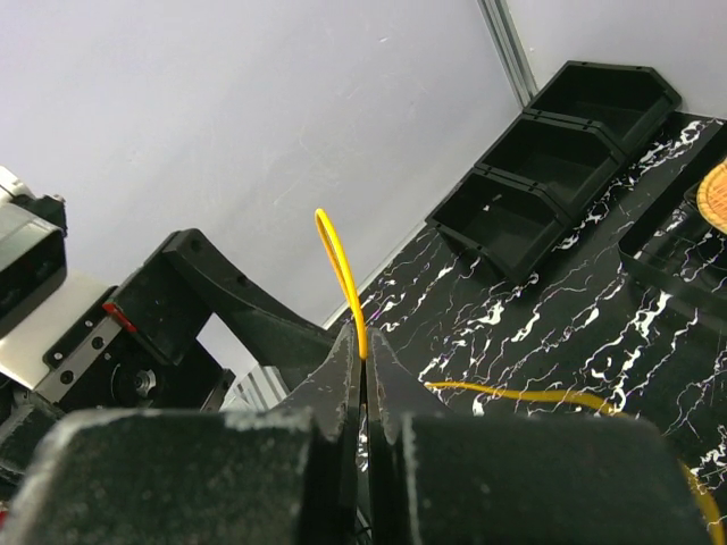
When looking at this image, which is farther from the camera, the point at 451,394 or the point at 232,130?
the point at 232,130

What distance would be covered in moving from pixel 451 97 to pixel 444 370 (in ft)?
2.597

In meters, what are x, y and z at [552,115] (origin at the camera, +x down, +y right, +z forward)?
(-0.249, 0.283, 0.678)

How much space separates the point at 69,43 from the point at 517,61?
699 mm

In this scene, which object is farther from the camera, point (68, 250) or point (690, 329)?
point (68, 250)

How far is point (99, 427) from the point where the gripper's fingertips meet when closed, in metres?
0.116

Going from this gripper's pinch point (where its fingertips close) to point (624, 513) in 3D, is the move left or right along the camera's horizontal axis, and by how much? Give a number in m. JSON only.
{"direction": "right", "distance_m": 0.020}

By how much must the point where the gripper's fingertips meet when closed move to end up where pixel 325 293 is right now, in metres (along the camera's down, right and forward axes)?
(0.012, -0.081, 0.713)

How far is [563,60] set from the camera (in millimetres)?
748

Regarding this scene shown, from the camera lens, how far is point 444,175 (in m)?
0.873

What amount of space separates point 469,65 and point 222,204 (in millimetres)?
497

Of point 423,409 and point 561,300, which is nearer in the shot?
point 423,409

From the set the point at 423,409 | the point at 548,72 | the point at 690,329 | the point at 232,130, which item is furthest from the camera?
the point at 548,72

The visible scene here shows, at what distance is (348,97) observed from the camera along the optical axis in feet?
2.309

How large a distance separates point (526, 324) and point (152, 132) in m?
0.569

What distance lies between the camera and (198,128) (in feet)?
2.032

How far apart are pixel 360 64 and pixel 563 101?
35.0 centimetres

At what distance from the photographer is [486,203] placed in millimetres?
752

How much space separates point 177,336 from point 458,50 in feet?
2.372

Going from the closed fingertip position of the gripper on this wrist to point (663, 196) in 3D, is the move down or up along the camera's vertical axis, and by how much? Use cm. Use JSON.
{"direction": "up", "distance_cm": 11.6}

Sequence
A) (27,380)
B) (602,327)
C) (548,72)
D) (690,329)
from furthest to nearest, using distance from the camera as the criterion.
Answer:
1. (548,72)
2. (602,327)
3. (690,329)
4. (27,380)

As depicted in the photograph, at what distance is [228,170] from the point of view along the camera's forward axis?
667 millimetres

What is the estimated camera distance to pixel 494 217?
2.416 ft

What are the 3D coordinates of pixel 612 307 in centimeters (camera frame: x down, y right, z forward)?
(3.7, 30.8, 55.6)

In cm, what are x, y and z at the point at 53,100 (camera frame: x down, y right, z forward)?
(-21.2, -37.7, 52.8)

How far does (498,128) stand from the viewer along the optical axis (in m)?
0.887

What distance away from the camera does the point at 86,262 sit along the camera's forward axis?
62.7 cm
